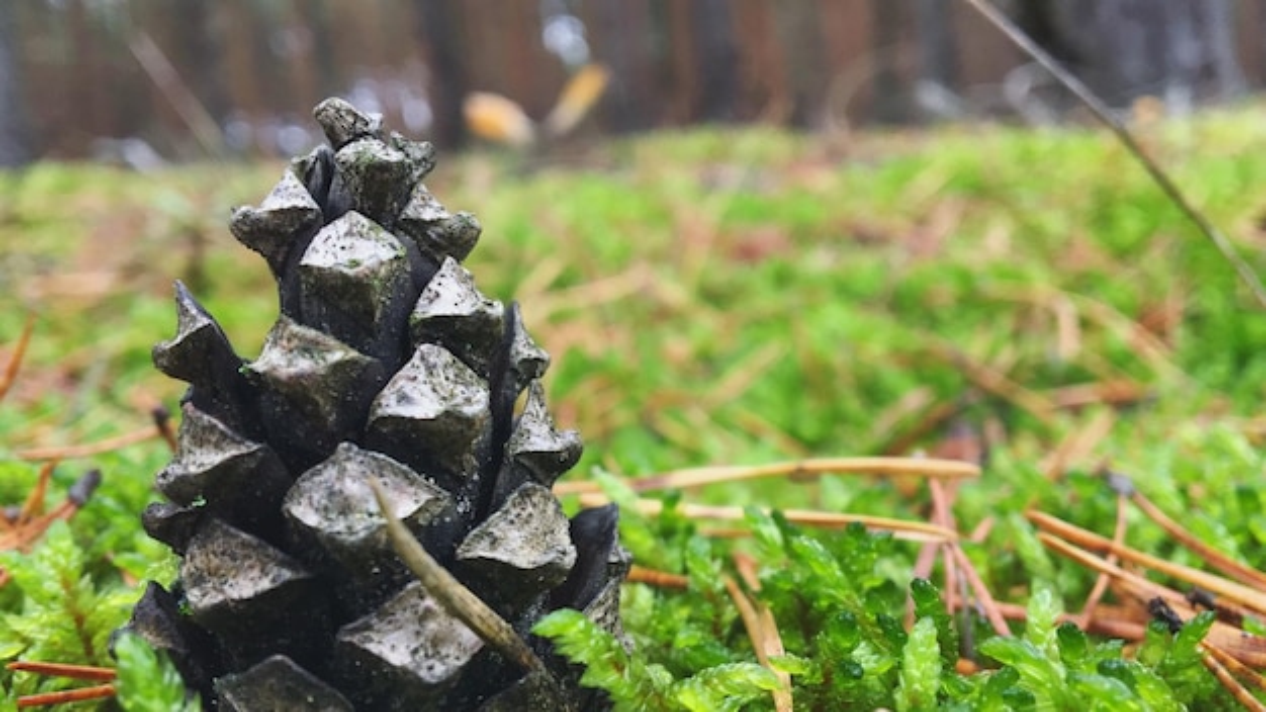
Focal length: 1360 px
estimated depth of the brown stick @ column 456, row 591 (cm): 8.7
